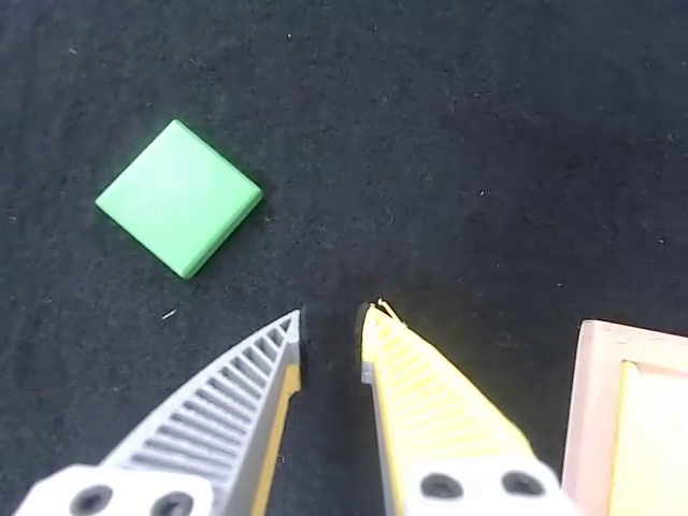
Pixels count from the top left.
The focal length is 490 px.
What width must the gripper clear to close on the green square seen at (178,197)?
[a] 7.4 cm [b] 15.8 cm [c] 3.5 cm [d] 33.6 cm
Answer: c
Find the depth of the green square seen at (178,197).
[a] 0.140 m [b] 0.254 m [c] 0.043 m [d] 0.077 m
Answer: a
